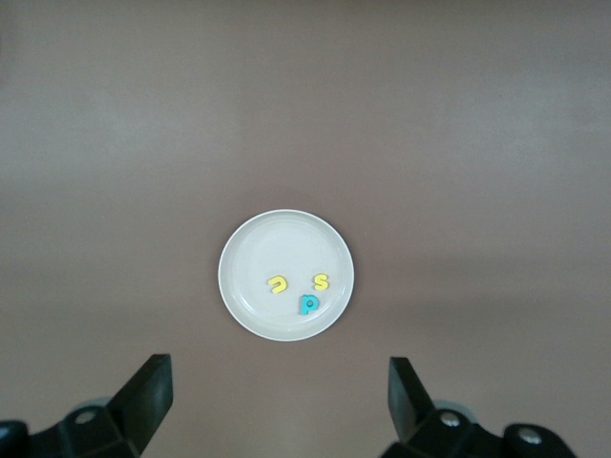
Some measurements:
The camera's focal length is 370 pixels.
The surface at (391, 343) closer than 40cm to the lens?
No
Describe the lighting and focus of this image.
The lighting is soft and somewhat dim, and the image is reasonably sharp.
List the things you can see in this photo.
round white plate, three small letters, black gripper fingers
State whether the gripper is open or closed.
open
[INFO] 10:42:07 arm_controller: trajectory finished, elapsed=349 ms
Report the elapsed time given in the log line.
349 ms
